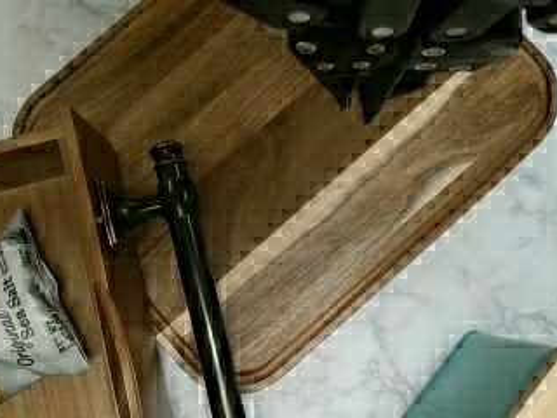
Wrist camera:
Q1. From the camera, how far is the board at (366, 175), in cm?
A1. 45.0 cm or so.

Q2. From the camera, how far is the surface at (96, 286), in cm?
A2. 33.3 cm or so.

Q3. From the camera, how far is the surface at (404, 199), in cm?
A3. 44.8 cm or so.

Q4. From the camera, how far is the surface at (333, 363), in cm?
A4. 43.9 cm or so.

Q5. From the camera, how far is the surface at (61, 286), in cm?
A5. 41.2 cm or so.

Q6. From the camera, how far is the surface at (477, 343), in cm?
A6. 41.0 cm or so.

